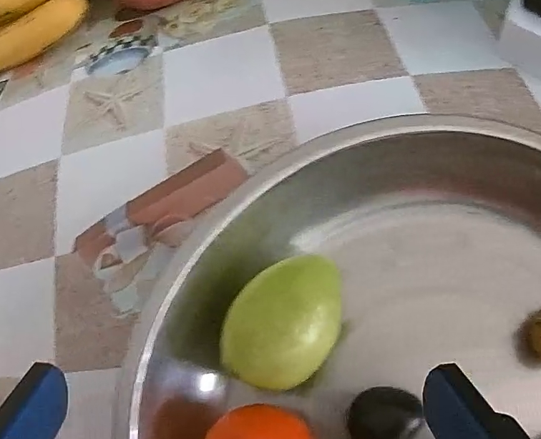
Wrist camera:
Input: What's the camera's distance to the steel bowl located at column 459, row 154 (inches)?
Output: I'd estimate 6.7in.
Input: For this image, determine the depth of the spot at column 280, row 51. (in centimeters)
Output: It's 24.2cm away.
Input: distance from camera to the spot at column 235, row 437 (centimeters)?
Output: 13.3cm or so.
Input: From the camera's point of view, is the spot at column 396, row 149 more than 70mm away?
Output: yes
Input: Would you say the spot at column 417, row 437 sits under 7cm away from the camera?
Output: no
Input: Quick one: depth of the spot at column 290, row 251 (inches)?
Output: About 7.1in from the camera.
